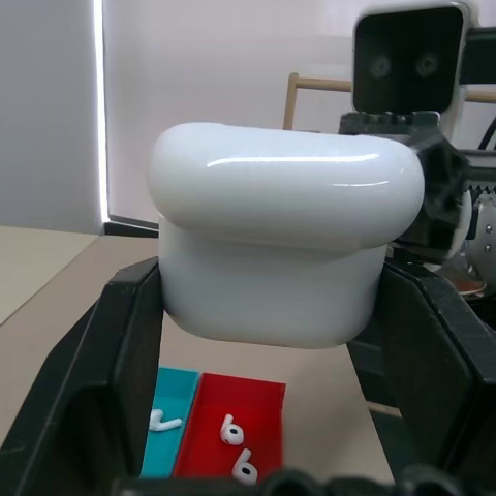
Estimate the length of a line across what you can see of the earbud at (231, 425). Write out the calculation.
Actual span ≈ 2.3 cm
Endpoints: (231, 415), (231, 444)
Span in pixels = 444 - 415 = 29 px
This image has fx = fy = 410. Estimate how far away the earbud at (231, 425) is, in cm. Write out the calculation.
Distance from the camera = focal length × actual span / span in pixels = 410 × 2.3 / 29 = 32.5 cm
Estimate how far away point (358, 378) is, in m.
0.386
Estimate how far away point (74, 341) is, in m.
0.067
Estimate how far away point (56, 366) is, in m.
0.065
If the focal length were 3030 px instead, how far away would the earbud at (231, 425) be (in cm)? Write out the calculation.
Distance from the camera = focal length × actual span / span in pixels = 3030 × 2.3 / 29 = 240.3 cm
